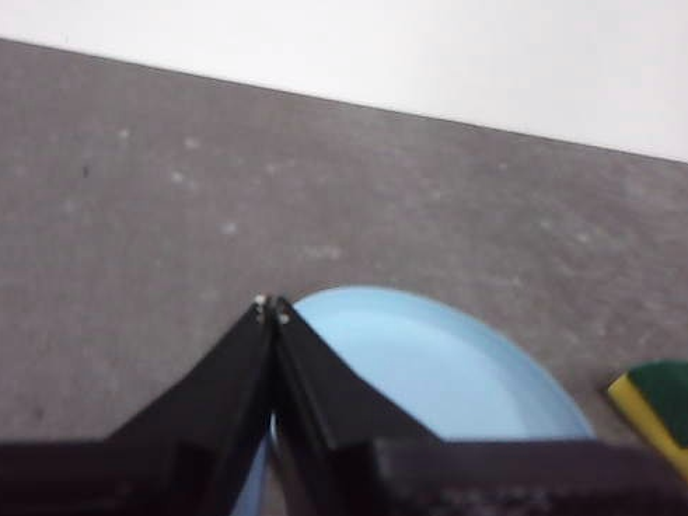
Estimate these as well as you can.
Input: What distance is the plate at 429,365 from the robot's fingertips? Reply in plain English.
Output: My estimate: 32.4 cm.
